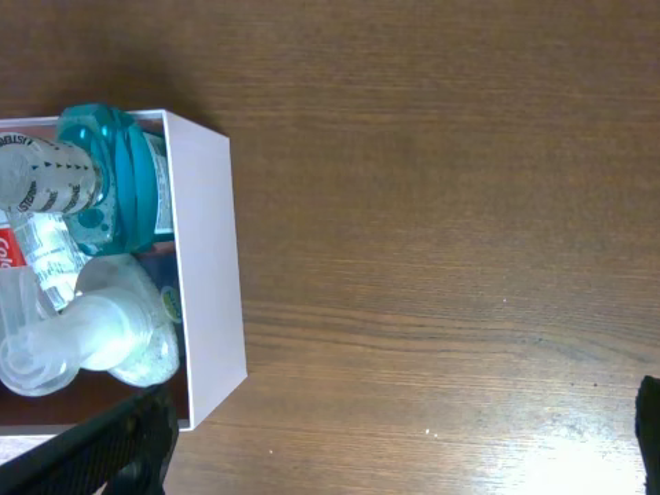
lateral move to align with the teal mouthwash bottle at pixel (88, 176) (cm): left: 13.7
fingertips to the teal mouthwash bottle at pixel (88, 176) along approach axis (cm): 12.2
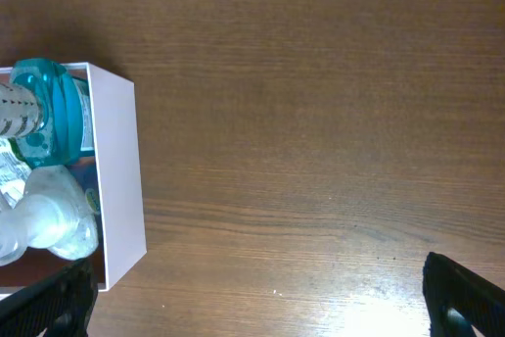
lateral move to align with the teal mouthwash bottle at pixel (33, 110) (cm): left: 13.7
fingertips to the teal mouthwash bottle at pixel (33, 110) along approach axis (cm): 12.2
